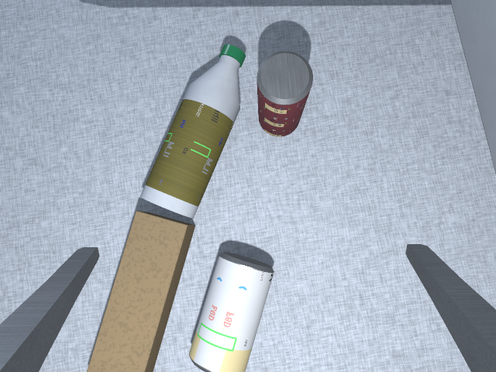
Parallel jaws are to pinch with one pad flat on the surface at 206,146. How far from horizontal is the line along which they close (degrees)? 52°
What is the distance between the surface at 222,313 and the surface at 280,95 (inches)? 9.1 inches
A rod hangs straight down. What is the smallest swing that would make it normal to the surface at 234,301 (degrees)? 1°
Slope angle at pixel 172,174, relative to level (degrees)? 1°
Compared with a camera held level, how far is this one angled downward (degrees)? 83°
